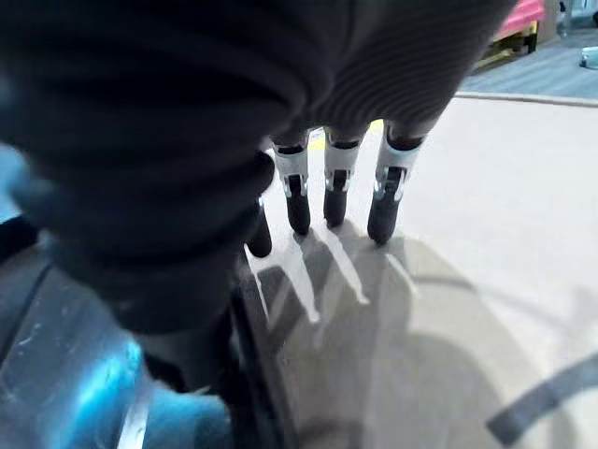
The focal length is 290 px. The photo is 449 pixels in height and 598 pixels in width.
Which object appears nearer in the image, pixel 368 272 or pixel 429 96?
pixel 429 96

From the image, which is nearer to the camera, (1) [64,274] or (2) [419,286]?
(1) [64,274]

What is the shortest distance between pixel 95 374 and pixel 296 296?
0.08 metres

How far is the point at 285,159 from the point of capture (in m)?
0.13

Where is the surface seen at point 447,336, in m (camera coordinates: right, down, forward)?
(0.051, 0.030, 0.094)

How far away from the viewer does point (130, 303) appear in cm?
6.7

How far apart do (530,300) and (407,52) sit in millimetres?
87

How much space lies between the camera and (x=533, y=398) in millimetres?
73

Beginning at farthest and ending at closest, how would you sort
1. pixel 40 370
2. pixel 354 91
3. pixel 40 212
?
pixel 40 370
pixel 354 91
pixel 40 212

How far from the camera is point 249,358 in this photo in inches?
4.05

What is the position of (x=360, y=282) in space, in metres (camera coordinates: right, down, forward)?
(0.031, 0.018, 0.124)

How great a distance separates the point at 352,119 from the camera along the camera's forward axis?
8.8 centimetres

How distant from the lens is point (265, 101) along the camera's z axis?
52 mm

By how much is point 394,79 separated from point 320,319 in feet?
0.28

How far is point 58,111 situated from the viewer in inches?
1.70

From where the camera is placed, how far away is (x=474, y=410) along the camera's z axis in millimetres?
76

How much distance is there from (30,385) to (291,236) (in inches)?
4.96

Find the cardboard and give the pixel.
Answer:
(466, 234)
